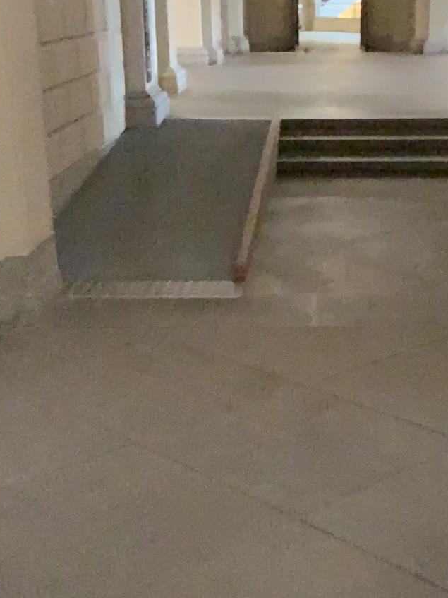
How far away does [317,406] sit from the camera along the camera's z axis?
4.23m

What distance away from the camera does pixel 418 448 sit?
12.6 feet

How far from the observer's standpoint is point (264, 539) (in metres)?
3.28

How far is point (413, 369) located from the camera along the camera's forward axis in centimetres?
454

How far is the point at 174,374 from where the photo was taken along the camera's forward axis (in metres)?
4.58

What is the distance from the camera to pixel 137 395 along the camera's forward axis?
438 cm

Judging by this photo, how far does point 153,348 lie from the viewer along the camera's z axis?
4870 millimetres

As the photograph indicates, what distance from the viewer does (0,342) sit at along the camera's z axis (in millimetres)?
4962
